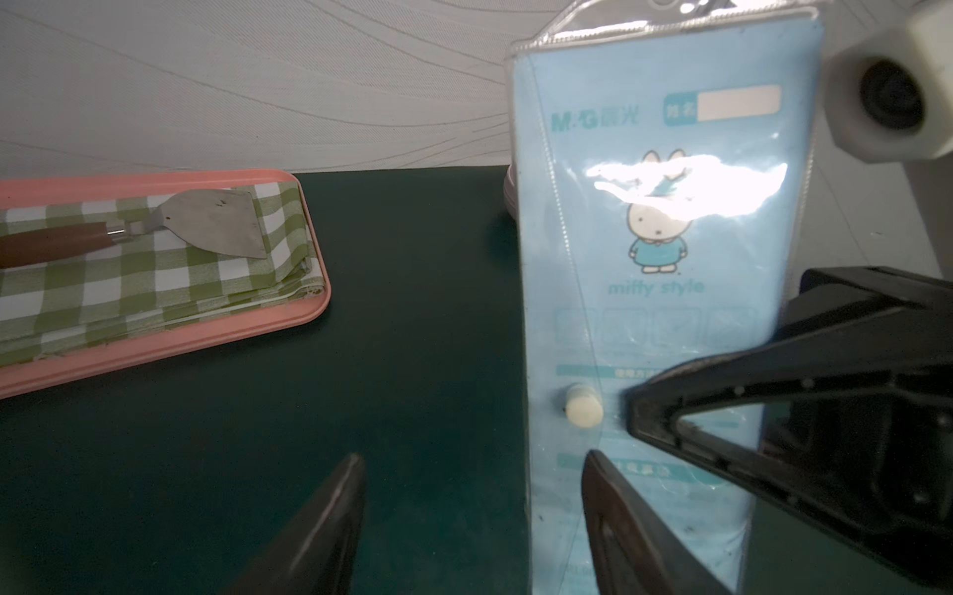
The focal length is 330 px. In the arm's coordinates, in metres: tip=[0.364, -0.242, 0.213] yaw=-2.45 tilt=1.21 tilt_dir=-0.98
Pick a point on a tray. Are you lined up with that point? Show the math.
Tray: at (110, 360)
Spot straight below the gripper: (398, 553)
Offset right in the picture ≈ -0.237 m
Offset up in the picture ≈ 0.106 m
Picture right, in the arm's axes = (cos(yaw), sin(yaw)) = (cos(-2.45), sin(-2.45)) = (-0.770, -0.638)
Picture up, in the arm's axes = (-sin(yaw), cos(yaw)) = (0.638, -0.770)
Move = offset right × picture right + offset up × picture up = -0.237 × (-0.770, -0.638) + 0.106 × (0.638, -0.770) = (0.250, 0.070) m
Goal = tip + move = (0.364, -0.242) + (0.250, 0.070) = (0.614, -0.172) m
Distance to move = √(0.250² + 0.070²) = 0.260 m
Lined up (within 0.02 m)? 0.260 ≥ 0.02, so no
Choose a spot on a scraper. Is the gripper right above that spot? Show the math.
Scraper: at (210, 217)
Spot straight below the gripper: (398, 553)
Offset right in the picture ≈ -0.226 m
Offset up in the picture ≈ 0.246 m
Picture right, in the arm's axes = (cos(yaw), sin(yaw)) = (cos(-2.45), sin(-2.45)) = (-0.770, -0.638)
Picture up, in the arm's axes = (-sin(yaw), cos(yaw)) = (0.638, -0.770)
Move = offset right × picture right + offset up × picture up = -0.226 × (-0.770, -0.638) + 0.246 × (0.638, -0.770) = (0.331, -0.045) m
Goal = tip + move = (0.364, -0.242) + (0.331, -0.045) = (0.695, -0.287) m
Distance to move = √(0.331² + (-0.045)²) = 0.334 m
Lined up (within 0.02 m)? 0.334 ≥ 0.02, so no
